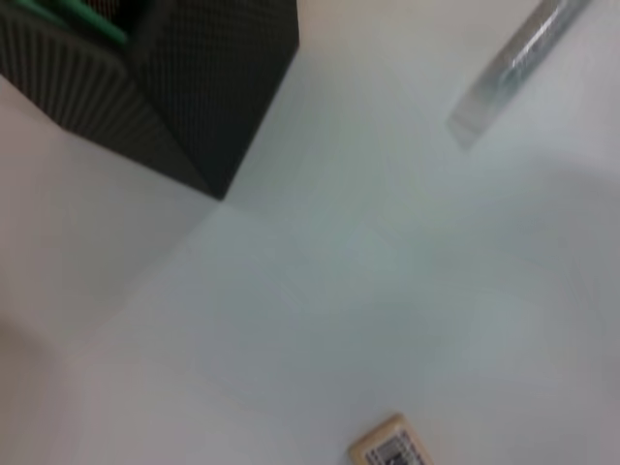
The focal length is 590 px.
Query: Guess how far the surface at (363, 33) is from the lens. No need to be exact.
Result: 234 mm
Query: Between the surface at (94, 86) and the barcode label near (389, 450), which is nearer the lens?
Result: the surface at (94, 86)
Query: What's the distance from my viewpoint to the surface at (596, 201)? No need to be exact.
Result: 217 mm
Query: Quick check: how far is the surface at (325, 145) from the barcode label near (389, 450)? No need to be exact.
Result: 112 mm
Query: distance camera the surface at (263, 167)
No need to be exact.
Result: 225 mm
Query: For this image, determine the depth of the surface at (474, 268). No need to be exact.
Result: 214 mm
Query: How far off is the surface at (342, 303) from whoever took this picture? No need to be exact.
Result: 213 mm
